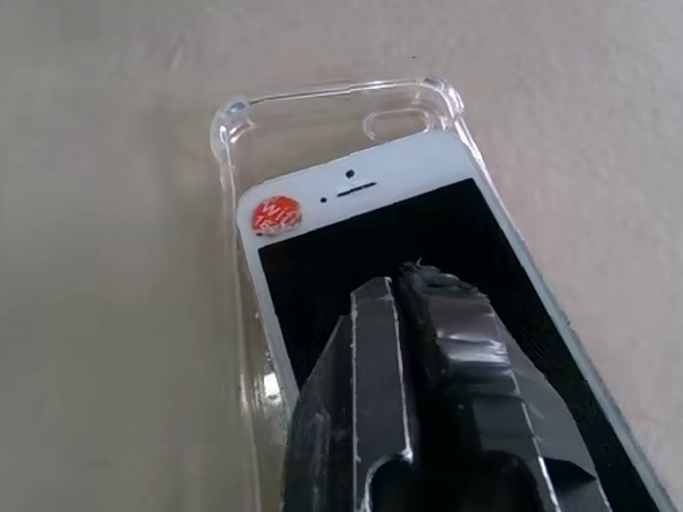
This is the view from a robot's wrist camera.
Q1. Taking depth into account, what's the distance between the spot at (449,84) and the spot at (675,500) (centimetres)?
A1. 10.0 cm

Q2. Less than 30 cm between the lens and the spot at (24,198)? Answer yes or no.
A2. yes

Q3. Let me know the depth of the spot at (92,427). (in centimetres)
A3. 10.0 cm

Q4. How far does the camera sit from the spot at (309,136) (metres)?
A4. 0.128 m

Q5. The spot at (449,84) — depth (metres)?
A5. 0.132 m

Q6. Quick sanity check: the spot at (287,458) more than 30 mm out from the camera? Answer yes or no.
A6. yes

